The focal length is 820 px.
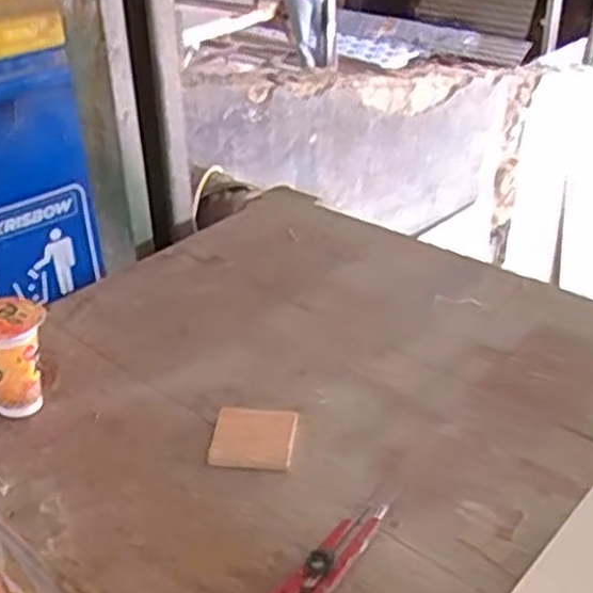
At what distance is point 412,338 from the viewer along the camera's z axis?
840 millimetres

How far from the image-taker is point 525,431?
0.72 m

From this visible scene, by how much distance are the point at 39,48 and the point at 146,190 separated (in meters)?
0.36

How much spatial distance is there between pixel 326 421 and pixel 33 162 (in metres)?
0.79

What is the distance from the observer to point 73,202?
1.35 meters

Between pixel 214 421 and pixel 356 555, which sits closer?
pixel 356 555

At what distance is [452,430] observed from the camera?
714 mm

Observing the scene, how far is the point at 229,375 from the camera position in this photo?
2.592 ft

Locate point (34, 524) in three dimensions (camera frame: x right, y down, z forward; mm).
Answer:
(-207, 180, 619)

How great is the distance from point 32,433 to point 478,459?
1.279 ft

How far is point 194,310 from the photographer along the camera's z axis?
2.960 feet

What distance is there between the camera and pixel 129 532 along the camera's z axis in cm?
61.0

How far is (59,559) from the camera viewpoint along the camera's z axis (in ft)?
1.91

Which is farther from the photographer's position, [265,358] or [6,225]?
[6,225]

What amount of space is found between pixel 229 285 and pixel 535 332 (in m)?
0.34

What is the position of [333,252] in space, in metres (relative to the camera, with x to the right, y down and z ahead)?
(0.043, -0.050, 0.992)

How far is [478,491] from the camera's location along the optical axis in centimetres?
65.1

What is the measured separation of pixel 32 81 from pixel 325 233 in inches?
21.01

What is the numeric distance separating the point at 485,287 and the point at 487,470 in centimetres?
28.9

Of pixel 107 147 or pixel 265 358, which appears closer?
pixel 265 358

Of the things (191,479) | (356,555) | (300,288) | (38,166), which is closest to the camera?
(356,555)

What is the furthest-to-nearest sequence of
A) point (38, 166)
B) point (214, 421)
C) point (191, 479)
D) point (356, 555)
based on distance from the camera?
1. point (38, 166)
2. point (214, 421)
3. point (191, 479)
4. point (356, 555)

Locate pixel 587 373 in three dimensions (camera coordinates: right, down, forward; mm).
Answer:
(272, 75, 785)
